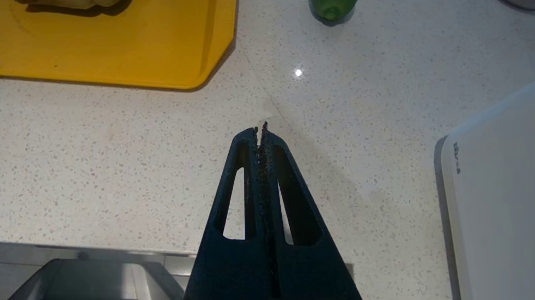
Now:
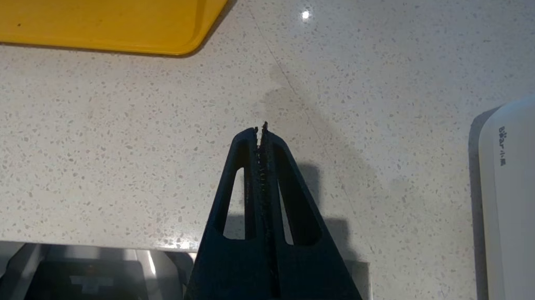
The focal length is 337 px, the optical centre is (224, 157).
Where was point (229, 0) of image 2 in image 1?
[229, 47]
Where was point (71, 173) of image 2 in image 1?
[93, 185]
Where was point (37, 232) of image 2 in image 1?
[60, 235]
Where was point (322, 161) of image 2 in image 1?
[309, 176]
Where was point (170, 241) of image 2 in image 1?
[177, 244]
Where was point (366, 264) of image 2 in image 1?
[351, 265]
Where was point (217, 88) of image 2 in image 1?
[218, 116]
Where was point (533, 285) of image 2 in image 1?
[491, 272]
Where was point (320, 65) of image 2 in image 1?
[304, 98]
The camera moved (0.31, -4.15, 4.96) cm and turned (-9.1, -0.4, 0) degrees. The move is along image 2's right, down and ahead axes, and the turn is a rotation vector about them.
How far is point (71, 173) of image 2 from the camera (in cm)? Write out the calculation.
Same point in image 1: (93, 185)
Lens distortion: small
Corrected for the turn = (93, 185) rotated by (9.1, 0.4, 0) degrees = (96, 131)
Disparity in y = 131 - 173 = -42 px
Pixels from centre = 131 - 157 = -26 px
Depth = (focal length * move down - pixels from centre * move ahead) / disparity = (337 * (-4.15) - (-26) * 4.96) / (-42) = (-1398.55 - (-128.96)) / (-42) = -1269.59 / (-42) = 30.2 cm
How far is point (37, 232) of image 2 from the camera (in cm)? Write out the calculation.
Same point in image 1: (60, 235)
Lens distortion: small
Corrected for the turn = (60, 235) rotated by (9.1, 0.4, 0) degrees = (67, 180)
Disparity in y = 180 - 232 = -52 px
Pixels from centre = 180 - 157 = 23 px
Depth = (focal length * move down - pixels from centre * move ahead) / disparity = (337 * (-4.15) - 23 * 4.96) / (-52) = (-1398.55 - 114.08) / (-52) = -1512.63 / (-52) = 29.1 cm
